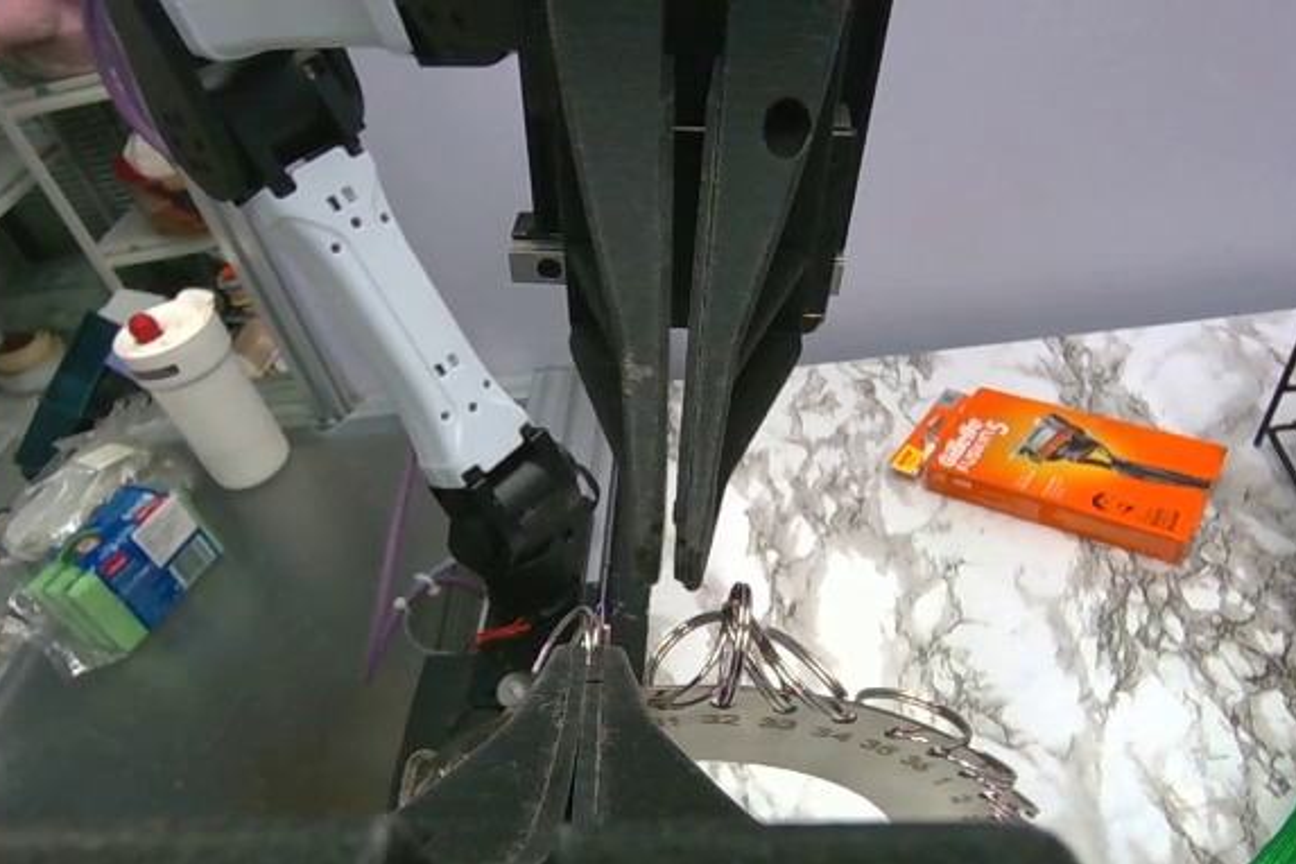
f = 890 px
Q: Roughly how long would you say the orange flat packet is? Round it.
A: Maybe 20 centimeters.
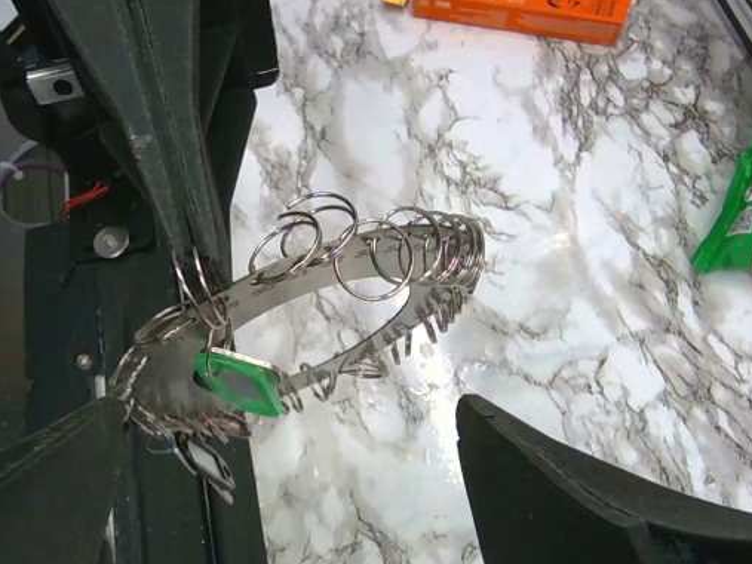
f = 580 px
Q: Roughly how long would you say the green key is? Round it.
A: Maybe 3 centimeters.
